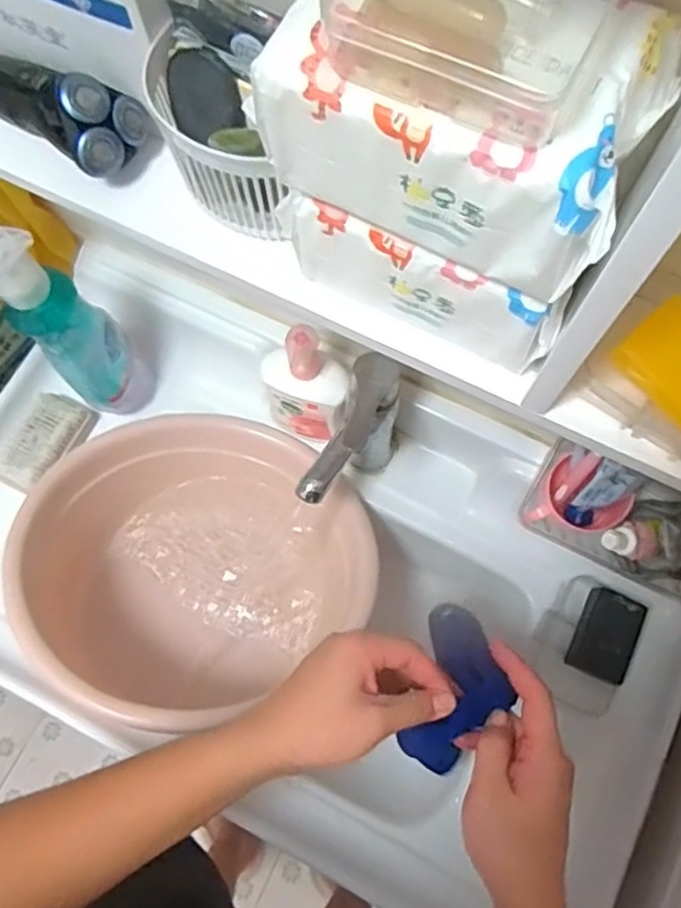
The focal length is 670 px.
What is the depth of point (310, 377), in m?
0.675
